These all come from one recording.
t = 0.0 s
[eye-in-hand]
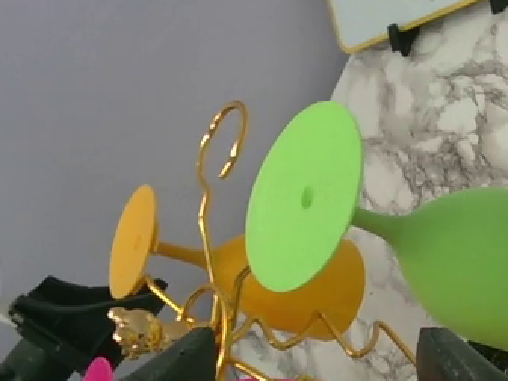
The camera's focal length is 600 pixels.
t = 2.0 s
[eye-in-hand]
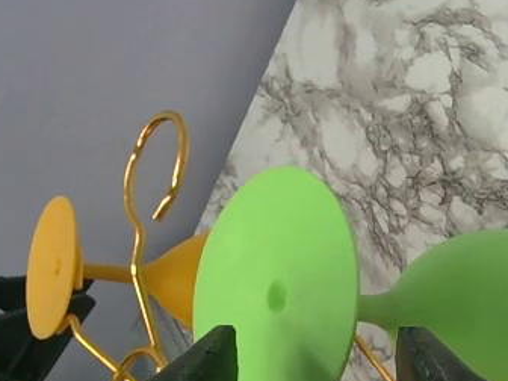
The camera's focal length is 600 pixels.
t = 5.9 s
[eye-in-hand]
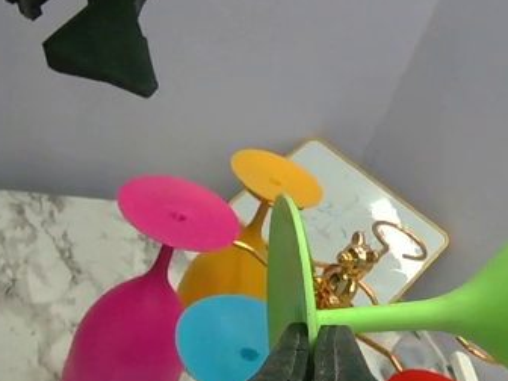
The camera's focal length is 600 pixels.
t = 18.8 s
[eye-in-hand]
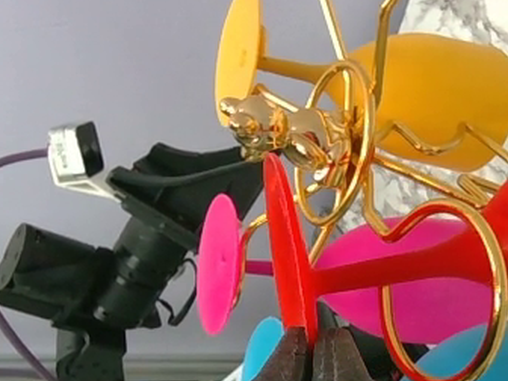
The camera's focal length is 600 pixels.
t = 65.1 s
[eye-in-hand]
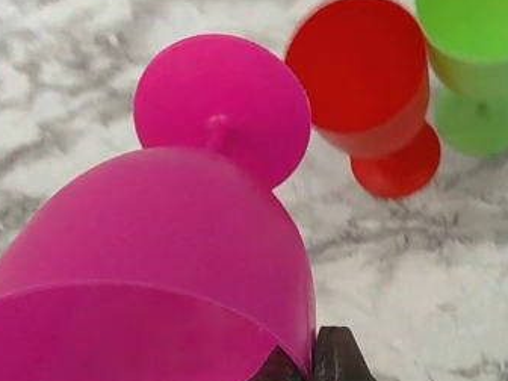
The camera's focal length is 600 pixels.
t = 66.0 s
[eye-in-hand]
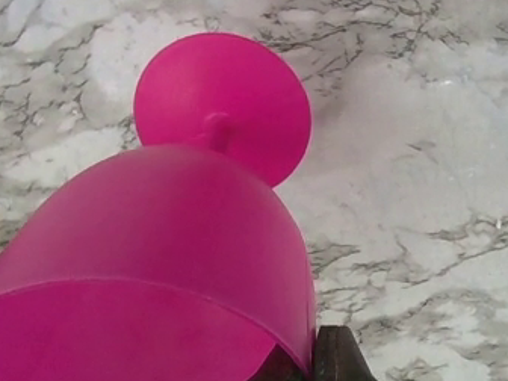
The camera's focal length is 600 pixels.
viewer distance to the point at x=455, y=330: 32.6 cm.
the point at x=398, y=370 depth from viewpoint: 33.9 cm.
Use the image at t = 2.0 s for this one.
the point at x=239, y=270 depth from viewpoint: 18.5 cm.
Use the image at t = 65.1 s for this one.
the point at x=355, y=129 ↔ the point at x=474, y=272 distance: 17.8 cm.
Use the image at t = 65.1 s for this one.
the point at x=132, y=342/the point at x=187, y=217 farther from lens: The point at x=132, y=342.
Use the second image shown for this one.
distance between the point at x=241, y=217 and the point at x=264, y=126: 57.5 cm.
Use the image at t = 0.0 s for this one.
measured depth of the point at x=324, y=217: 21.4 cm.
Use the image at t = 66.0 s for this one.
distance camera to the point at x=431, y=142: 31.0 cm.
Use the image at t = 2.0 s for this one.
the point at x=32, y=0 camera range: 68.4 cm.
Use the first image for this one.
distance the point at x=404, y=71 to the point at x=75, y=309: 45.3 cm.
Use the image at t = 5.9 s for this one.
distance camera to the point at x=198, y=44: 86.5 cm.
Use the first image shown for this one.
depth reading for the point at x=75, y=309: 52.4 cm.
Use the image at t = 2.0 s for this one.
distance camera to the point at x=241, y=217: 18.8 cm.
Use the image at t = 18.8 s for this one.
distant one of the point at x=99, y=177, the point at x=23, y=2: The point at x=23, y=2.
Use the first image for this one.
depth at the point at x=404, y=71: 71.4 cm.
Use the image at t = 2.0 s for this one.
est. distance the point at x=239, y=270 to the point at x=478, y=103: 37.4 cm.
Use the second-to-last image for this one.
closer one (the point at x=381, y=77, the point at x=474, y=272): The point at x=381, y=77.
